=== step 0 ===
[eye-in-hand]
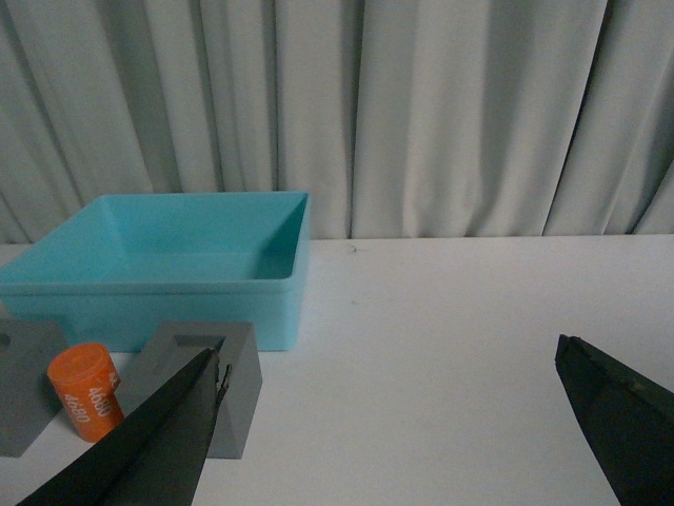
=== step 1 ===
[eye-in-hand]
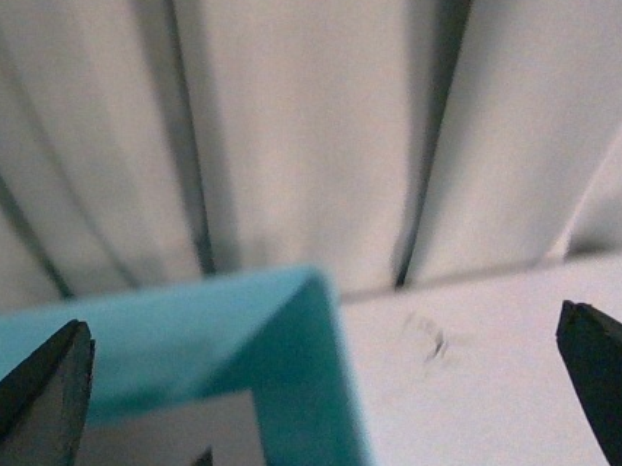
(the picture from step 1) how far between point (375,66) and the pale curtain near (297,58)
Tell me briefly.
Taking depth into account, point (375,66) and the pale curtain near (297,58) are 0.037m apart.
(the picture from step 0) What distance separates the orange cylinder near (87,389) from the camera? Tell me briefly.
The orange cylinder near (87,389) is at a depth of 0.345m.
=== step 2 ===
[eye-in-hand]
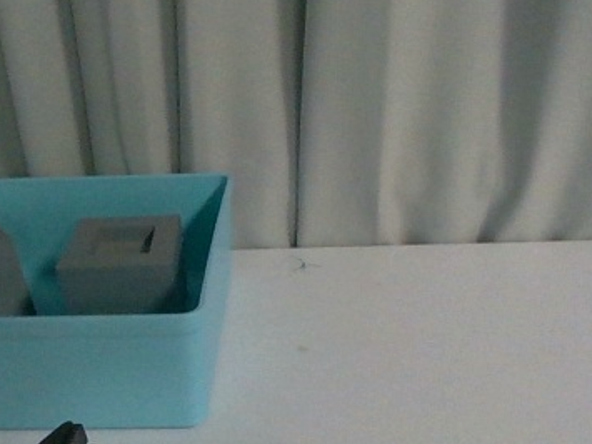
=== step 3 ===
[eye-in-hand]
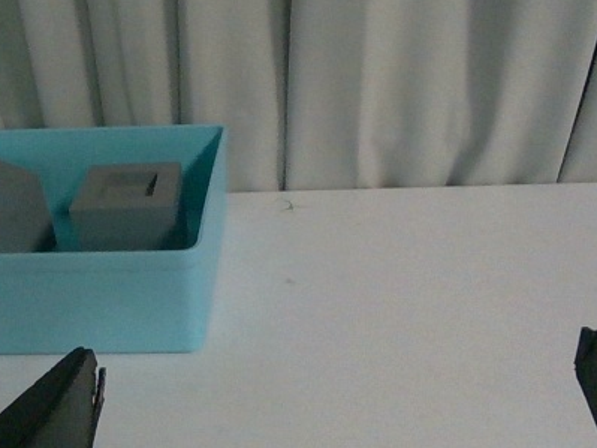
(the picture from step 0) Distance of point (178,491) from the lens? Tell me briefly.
From where the picture was taken, point (178,491) is about 0.080m away.
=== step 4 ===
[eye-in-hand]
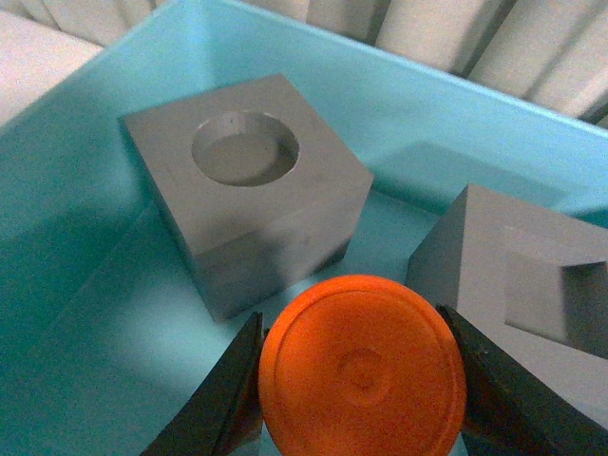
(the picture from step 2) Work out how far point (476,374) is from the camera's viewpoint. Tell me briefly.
Point (476,374) has a depth from the camera of 0.518m.
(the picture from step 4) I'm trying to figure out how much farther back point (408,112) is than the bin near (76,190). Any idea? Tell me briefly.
Seen from the camera, point (408,112) lies further off than the bin near (76,190) by about 0.039m.
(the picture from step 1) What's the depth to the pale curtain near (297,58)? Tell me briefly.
Relative to the camera, the pale curtain near (297,58) sits at a depth of 0.225m.
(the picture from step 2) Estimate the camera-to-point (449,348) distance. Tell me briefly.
Point (449,348) lies at roughly 0.549m from the camera.
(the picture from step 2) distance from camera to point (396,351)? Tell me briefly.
Point (396,351) appears at a camera distance of 0.546m.
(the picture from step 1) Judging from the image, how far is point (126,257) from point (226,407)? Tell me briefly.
The Euclidean distance from point (126,257) to point (226,407) measures 0.091m.
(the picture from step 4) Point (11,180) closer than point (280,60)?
yes
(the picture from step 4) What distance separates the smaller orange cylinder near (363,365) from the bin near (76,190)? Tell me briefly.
distance from the smaller orange cylinder near (363,365) to the bin near (76,190) is roughly 0.167m
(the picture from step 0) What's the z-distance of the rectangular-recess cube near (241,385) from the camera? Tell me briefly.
The camera is separated from the rectangular-recess cube near (241,385) by 0.362m.
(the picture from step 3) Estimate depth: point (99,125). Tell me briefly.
The depth of point (99,125) is 0.649m.
